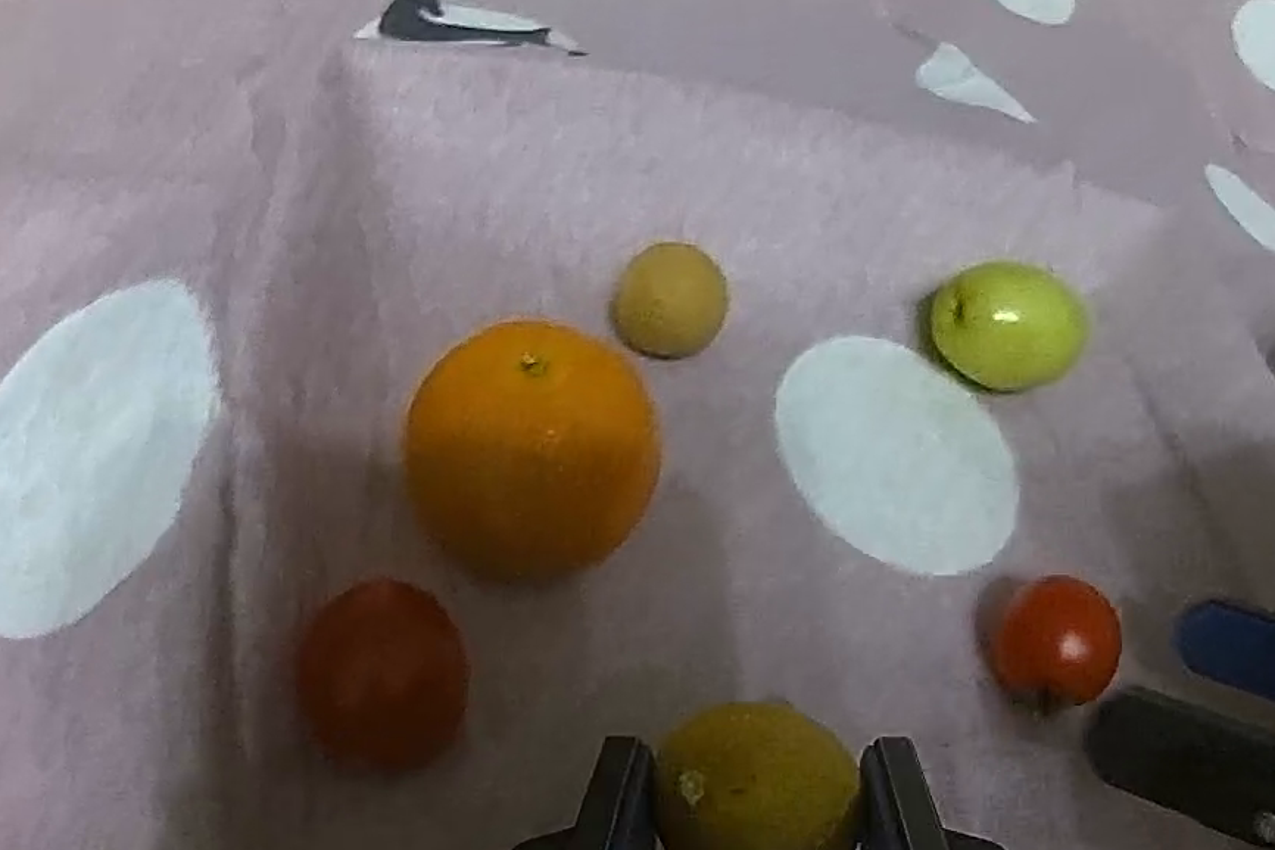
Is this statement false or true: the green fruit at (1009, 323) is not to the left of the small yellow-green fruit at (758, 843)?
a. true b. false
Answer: a. true
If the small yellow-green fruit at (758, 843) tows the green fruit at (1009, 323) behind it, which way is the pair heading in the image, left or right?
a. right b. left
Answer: b. left
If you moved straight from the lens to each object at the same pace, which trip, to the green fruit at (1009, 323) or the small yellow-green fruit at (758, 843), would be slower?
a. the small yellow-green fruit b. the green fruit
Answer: b. the green fruit
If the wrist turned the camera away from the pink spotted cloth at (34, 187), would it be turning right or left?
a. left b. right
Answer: b. right
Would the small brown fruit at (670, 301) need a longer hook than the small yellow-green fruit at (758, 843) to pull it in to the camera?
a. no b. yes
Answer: b. yes
